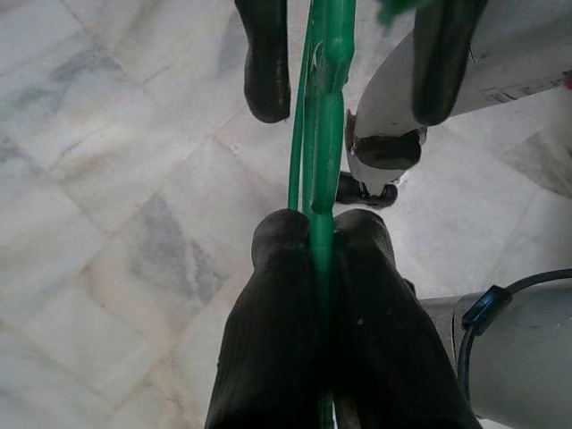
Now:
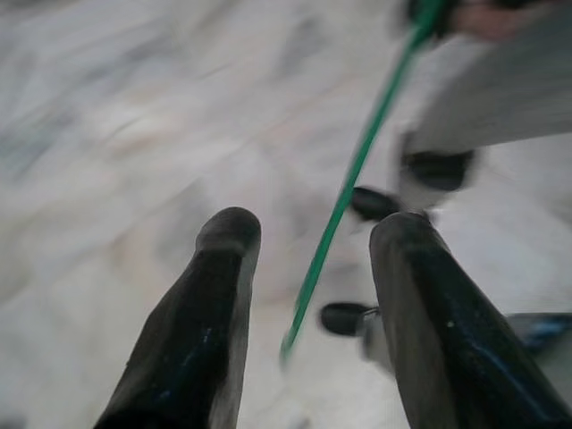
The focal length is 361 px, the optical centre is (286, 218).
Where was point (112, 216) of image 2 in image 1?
[75, 244]
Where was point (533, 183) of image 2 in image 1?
[483, 139]
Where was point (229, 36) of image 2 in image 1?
[160, 38]
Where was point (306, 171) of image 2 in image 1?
[263, 164]
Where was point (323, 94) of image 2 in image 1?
hidden
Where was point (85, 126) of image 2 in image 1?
[26, 156]
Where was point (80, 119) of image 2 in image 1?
[20, 149]
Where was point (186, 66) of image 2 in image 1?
[122, 77]
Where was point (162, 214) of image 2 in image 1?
[126, 233]
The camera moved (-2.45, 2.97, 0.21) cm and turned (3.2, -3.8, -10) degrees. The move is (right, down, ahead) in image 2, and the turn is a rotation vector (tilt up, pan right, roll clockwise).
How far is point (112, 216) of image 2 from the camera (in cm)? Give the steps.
Match in image 1: (75, 244)
Lens distortion: small
With the camera's turn undone = (75, 244) rotated by (-3.2, 3.8, 10) degrees = (102, 229)
Shift in y = 229 − 216 = 13 px
Pixels from centre = 229 − 218 = 11 px
Depth = (focal length × move down − pixels from centre × move ahead) / shift = (361 × 2.97 − 11 × 0.21) / 13 = (1072.17 − 2.31) / 13 = 1069.86 / 13 = 82.3 cm
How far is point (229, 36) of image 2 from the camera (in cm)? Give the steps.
Match in image 1: (160, 38)
Lens distortion: small
With the camera's turn undone = (160, 38) rotated by (-3.2, 3.8, 10) degrees = (219, 49)
Shift in y = 49 − 36 = 13 px
Pixels from centre = 49 − 218 = -169 px
Depth = (focal length × move down − pixels from centre × move ahead) / shift = (361 × 2.97 − (-169) × 0.21) / 13 = (1072.17 − (-35.49)) / 13 = 1107.66 / 13 = 85.2 cm
